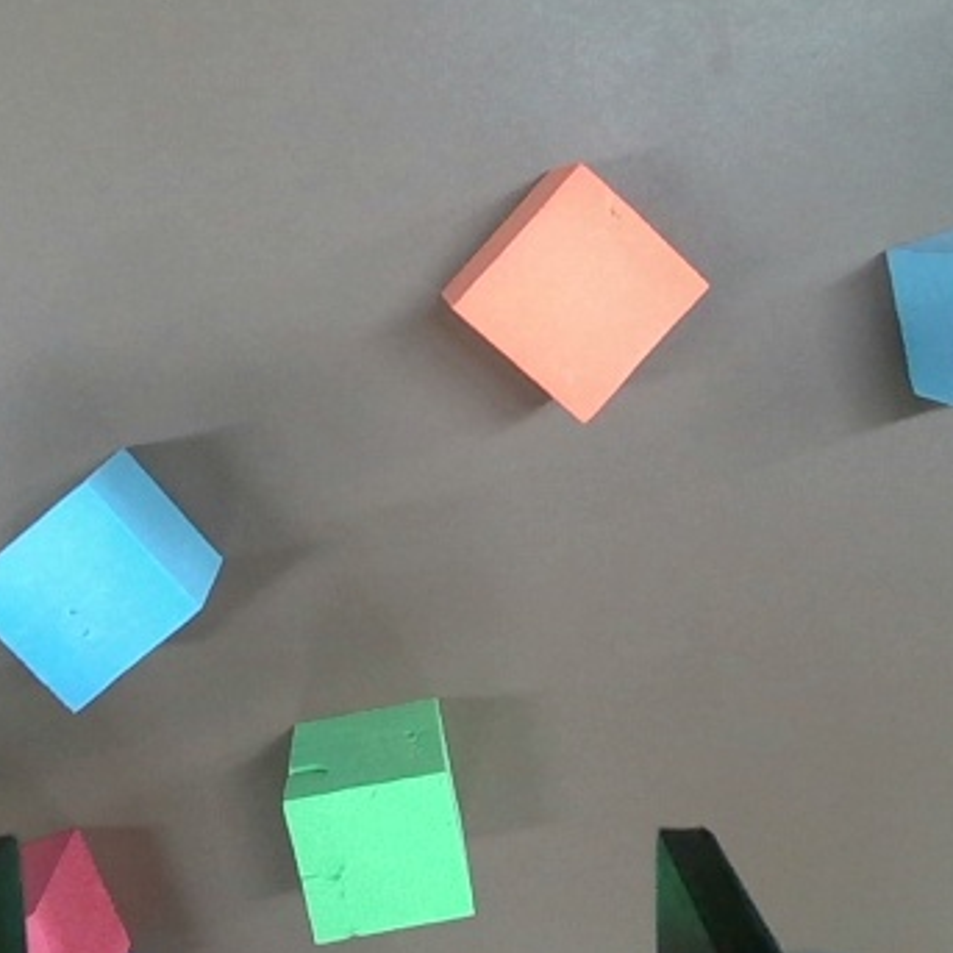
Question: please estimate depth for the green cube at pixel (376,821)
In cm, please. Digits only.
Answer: 38.4

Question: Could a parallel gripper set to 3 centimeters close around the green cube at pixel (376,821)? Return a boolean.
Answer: False

